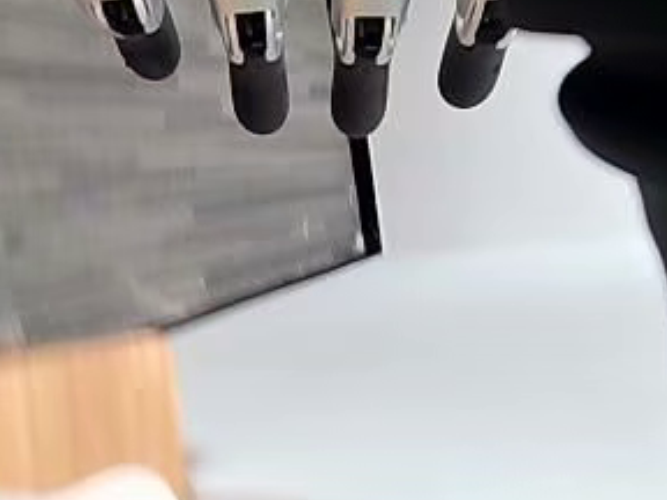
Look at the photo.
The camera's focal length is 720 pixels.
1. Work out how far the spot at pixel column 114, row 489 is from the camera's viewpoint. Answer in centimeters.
approx. 26.4 centimeters
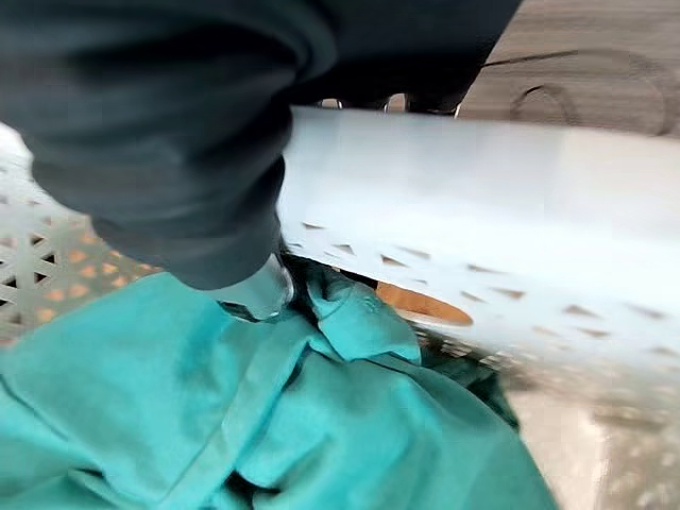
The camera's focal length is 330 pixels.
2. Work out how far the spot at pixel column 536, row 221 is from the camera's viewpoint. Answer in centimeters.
approx. 5.4 centimeters
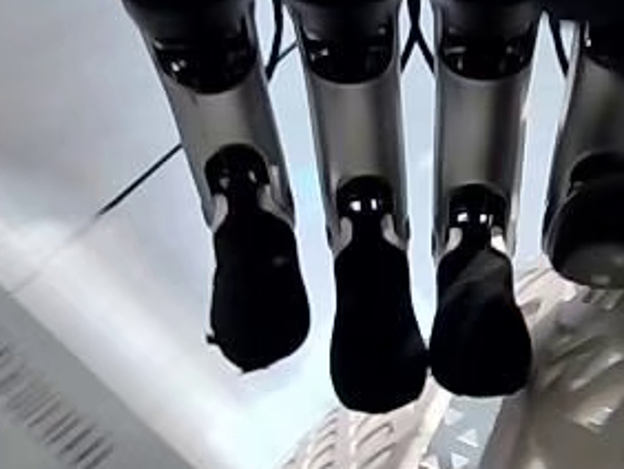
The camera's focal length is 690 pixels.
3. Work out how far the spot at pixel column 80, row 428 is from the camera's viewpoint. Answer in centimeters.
approx. 28.2 centimeters
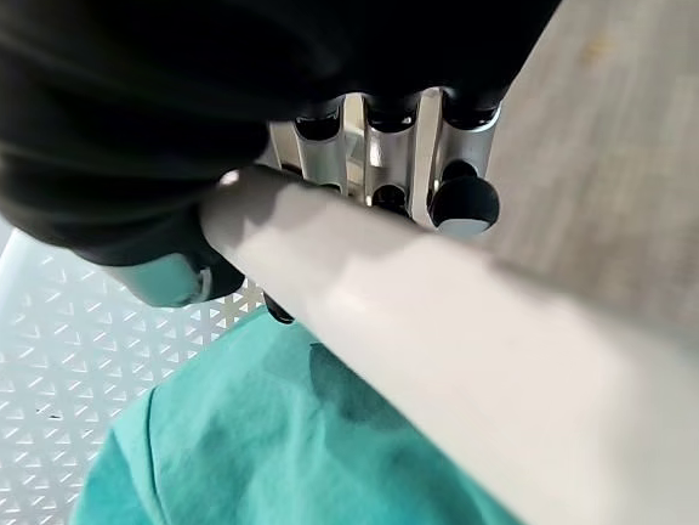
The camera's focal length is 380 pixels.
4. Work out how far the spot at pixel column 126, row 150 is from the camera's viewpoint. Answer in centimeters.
approx. 5.2 centimeters
